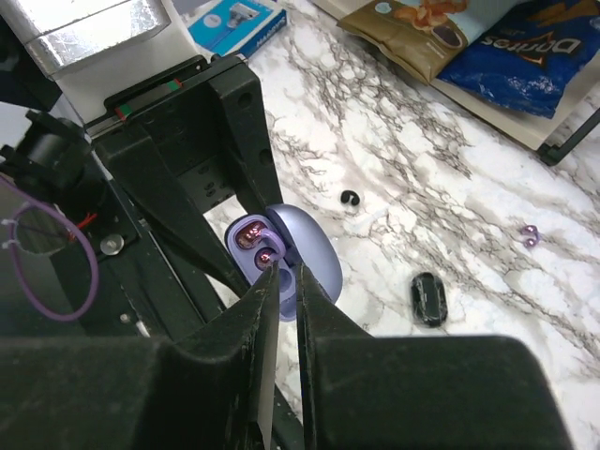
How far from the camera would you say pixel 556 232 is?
488mm

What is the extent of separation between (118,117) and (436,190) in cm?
44.7

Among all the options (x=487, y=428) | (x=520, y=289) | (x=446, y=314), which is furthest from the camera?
(x=520, y=289)

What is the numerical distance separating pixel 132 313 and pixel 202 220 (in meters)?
0.335

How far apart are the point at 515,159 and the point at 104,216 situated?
1.933 feet

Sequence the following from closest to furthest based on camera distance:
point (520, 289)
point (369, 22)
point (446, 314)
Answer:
point (446, 314) → point (520, 289) → point (369, 22)

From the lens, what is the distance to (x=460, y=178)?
522mm

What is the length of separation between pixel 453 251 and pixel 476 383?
485mm

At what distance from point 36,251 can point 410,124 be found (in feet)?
1.838

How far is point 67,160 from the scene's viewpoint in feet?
1.345

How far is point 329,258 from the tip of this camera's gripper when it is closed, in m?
0.041

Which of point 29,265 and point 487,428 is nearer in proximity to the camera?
point 487,428

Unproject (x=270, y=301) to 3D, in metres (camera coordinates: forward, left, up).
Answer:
(0.113, 0.010, -0.023)

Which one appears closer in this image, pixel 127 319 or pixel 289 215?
pixel 289 215

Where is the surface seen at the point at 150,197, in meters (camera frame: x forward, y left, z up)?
(0.164, 0.068, 0.013)

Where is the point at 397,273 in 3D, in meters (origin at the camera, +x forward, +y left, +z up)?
(0.470, -0.122, -0.059)

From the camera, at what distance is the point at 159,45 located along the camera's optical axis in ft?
0.497

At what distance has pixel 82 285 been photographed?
0.470 meters

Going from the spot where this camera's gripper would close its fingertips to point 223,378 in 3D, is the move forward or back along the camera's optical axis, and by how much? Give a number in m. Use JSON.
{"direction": "back", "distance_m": 0.101}

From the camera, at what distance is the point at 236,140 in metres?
0.176

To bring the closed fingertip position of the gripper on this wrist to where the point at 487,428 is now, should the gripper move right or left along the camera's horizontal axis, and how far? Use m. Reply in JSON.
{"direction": "right", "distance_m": 0.021}

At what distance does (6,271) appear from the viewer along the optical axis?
1.567 ft

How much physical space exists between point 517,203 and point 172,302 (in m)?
0.480

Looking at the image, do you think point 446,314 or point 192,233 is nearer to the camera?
point 192,233

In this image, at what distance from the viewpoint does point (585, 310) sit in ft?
1.469

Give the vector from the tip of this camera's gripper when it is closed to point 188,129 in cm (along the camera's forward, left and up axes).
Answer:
(2.7, 4.8, 6.6)

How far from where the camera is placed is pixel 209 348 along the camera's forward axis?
72 millimetres
